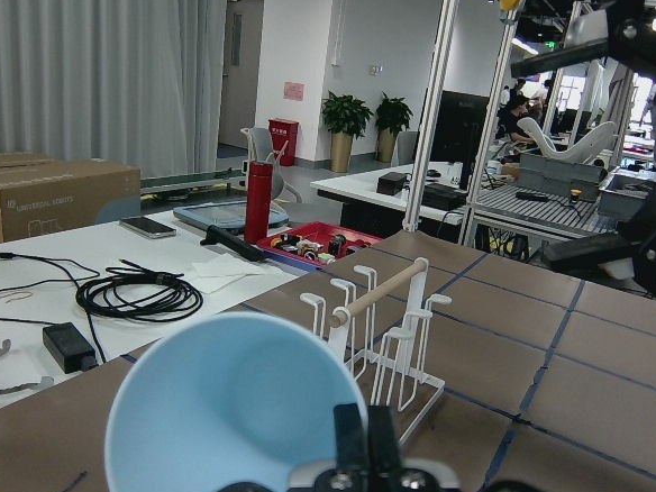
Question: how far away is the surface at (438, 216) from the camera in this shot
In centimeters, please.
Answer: 202.5 centimeters.

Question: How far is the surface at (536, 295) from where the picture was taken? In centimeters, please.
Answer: 112.5 centimeters.

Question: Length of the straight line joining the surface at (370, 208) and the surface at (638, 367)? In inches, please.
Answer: 57.3 inches.

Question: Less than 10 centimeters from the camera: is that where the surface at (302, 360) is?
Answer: No.

